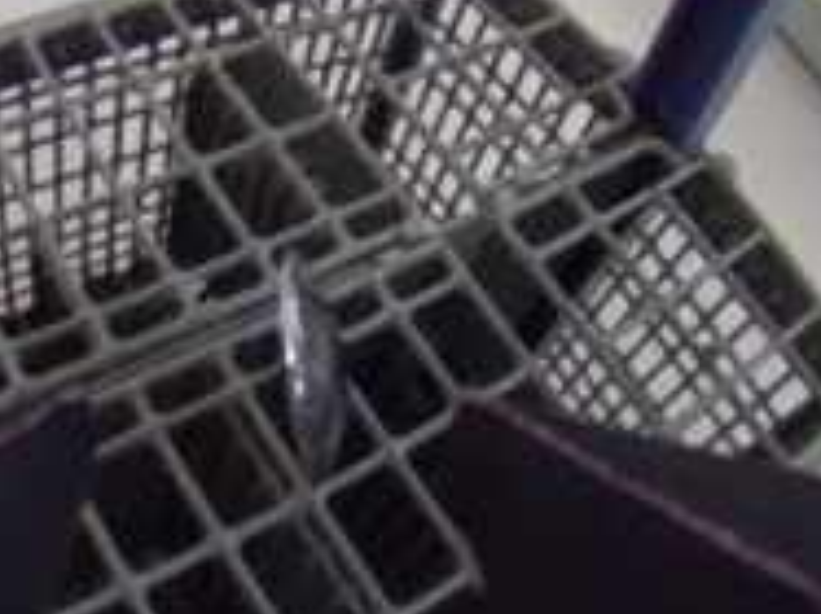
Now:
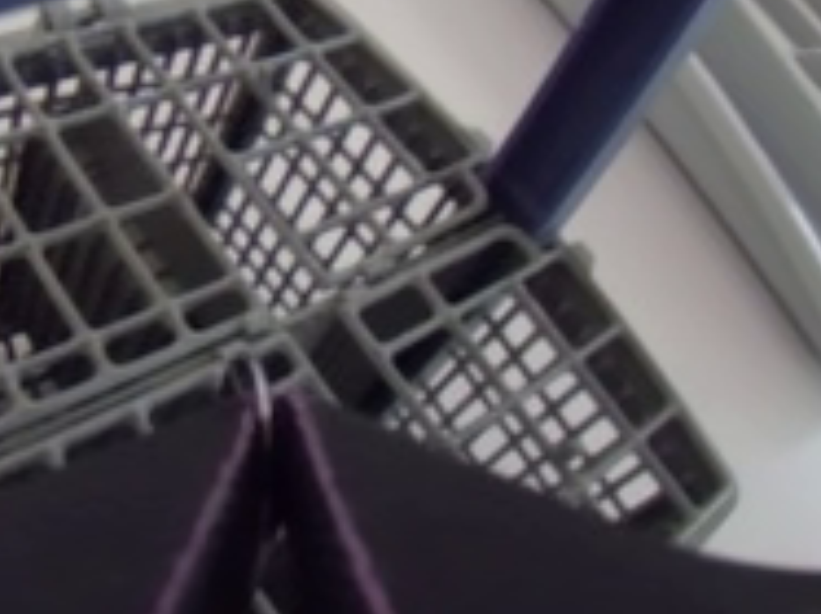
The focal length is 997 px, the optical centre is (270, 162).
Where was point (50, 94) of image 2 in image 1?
[212, 33]
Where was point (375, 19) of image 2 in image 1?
out of view
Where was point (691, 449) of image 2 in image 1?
out of view
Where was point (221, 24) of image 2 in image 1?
out of view
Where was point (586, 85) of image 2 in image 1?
out of view
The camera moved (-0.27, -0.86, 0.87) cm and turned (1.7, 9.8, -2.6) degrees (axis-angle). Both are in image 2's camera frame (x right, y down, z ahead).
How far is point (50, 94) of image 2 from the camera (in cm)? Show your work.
Same point in image 1: (212, 33)
Lens distortion: small
Corrected for the turn = (212, 33) rotated by (-1.7, -9.8, 2.6) degrees = (43, 54)
Shift in y = 54 − 94 = -40 px
Pixels from centre = 54 − 162 = -108 px
Depth = (focal length × move down − pixels from centre × move ahead) / shift = (997 × (-0.86) − (-108) × 0.87) / (-40) = (-857.42 − (-93.96)) / (-40) = -763.46 / (-40) = 19.1 cm
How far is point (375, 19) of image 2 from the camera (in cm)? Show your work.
Same point in image 1: out of view, so can't triangulate
Depth ≈ 43.1 cm
